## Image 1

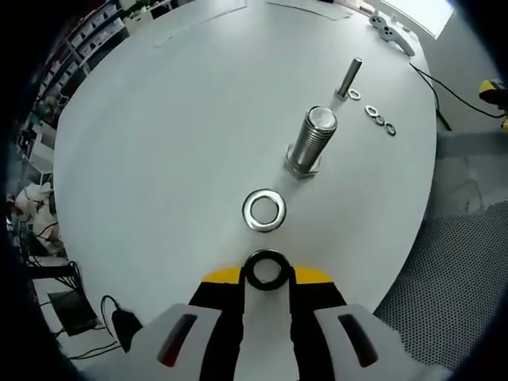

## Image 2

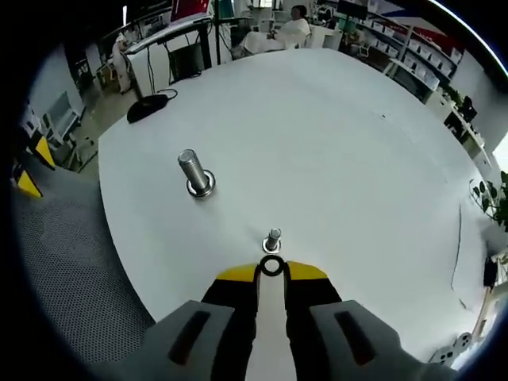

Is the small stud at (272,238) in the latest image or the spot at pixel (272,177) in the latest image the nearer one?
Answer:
The small stud at (272,238) in the latest image
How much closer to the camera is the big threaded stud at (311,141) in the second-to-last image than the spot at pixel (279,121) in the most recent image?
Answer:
178 millimetres
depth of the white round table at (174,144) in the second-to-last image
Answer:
154 millimetres
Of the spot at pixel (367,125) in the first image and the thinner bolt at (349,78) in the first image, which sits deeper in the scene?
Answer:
The spot at pixel (367,125) in the first image
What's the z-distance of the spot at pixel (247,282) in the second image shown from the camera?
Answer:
79 millimetres
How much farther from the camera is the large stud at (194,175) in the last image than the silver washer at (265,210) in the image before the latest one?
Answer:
23 millimetres
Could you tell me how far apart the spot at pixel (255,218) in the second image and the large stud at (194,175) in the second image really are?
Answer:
82 millimetres
